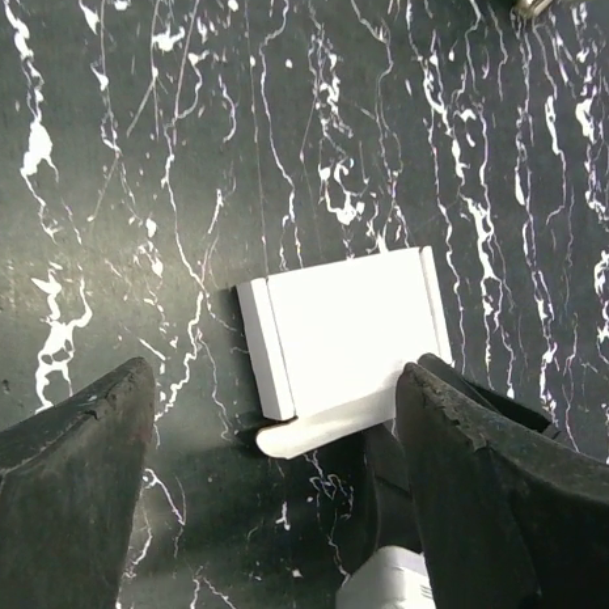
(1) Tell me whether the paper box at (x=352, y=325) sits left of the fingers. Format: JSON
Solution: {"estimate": false}
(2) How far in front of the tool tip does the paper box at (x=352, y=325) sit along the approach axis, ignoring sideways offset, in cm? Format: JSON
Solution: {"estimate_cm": 12.1}
